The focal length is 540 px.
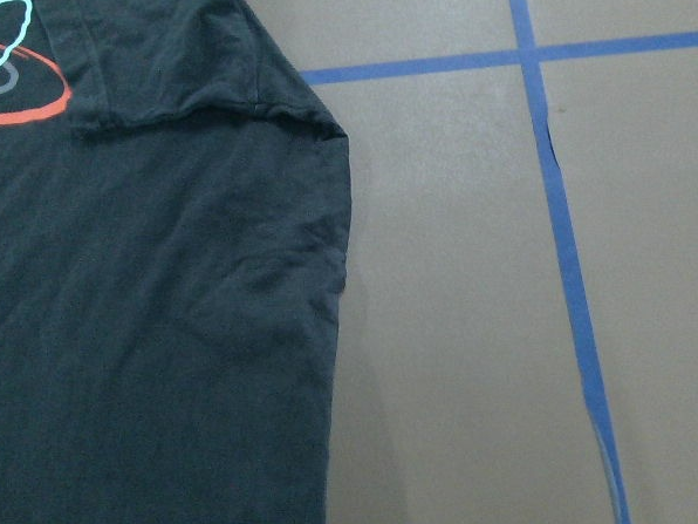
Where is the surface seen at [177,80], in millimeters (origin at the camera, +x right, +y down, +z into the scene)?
(-98, -104, 308)

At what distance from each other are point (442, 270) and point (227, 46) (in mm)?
178

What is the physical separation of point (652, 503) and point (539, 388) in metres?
0.064

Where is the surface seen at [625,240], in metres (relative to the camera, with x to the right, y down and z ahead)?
(0.137, -0.010, 0.269)

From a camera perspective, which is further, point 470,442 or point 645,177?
point 645,177

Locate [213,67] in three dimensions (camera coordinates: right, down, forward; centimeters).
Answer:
(-7.7, -11.1, 30.9)

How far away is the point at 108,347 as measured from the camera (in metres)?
0.266

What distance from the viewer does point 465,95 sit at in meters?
0.301

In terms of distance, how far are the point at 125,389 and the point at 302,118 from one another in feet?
0.543

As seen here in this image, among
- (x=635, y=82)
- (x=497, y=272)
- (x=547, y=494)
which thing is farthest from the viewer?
(x=635, y=82)

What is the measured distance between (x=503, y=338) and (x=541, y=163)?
0.315ft

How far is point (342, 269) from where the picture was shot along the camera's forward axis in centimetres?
27.1

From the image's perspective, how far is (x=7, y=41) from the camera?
333mm

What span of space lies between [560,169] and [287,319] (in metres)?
0.161

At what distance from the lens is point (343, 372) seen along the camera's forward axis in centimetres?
25.9

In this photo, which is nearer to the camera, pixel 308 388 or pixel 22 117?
pixel 308 388

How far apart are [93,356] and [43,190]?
0.333ft

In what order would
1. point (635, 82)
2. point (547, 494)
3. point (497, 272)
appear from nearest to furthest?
point (547, 494) → point (497, 272) → point (635, 82)

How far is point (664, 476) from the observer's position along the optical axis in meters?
0.235

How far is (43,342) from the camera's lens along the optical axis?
10.61 inches

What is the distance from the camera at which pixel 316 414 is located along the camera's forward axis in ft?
0.787

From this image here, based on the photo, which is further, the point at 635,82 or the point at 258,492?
the point at 635,82

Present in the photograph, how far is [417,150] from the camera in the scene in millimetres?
292
